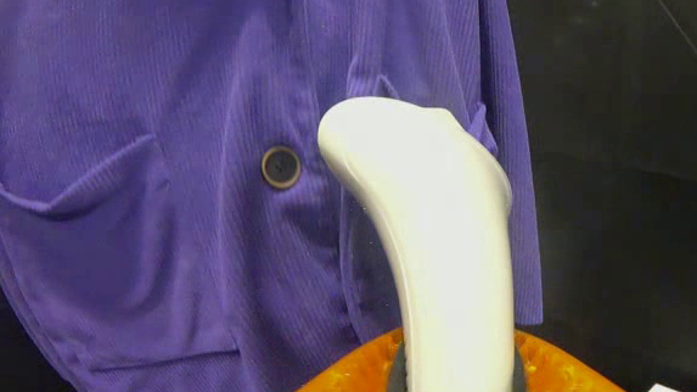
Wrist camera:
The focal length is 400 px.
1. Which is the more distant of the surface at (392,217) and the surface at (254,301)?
the surface at (254,301)
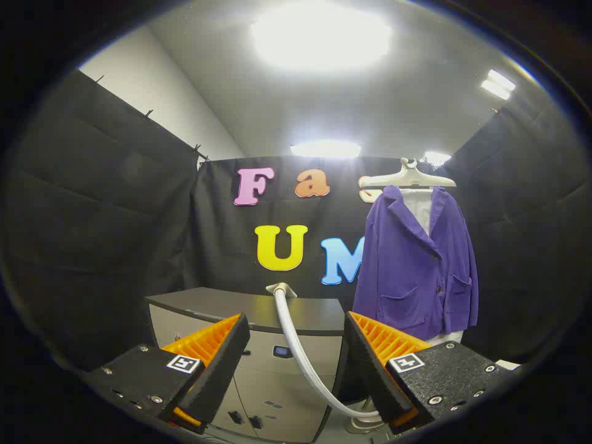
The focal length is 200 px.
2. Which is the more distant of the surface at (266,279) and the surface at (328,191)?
the surface at (328,191)
